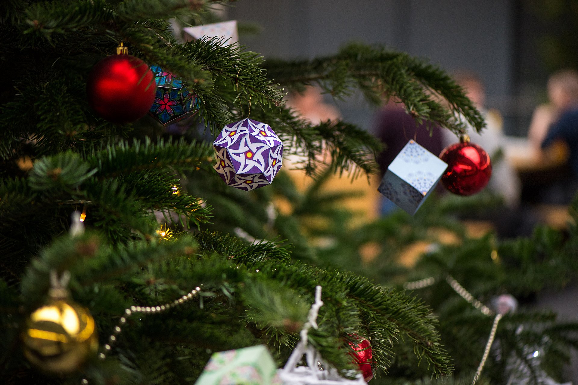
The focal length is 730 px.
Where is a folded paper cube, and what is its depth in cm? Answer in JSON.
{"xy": [411, 177], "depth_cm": 74.5}
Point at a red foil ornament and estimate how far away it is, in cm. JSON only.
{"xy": [121, 87], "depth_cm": 62.2}
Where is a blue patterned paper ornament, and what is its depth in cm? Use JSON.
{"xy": [248, 154], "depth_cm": 66.5}
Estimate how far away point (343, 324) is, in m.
0.588
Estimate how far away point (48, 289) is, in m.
0.506
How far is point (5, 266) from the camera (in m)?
0.645
